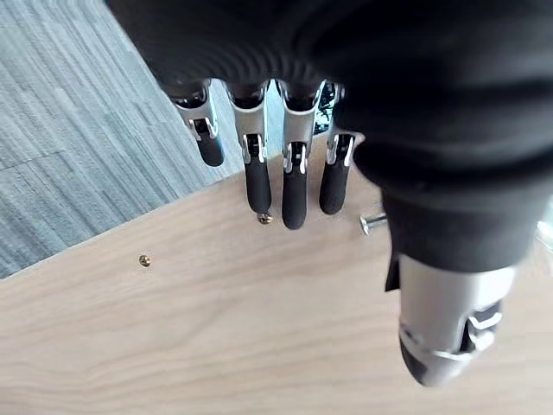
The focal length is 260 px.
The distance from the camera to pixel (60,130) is 79.6 centimeters.
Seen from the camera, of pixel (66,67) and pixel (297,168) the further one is pixel (66,67).
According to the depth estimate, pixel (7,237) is 60.4 centimeters from the camera.
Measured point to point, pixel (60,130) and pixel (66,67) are 26.2 centimeters apart.
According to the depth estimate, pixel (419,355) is 6.4 centimeters from the camera.
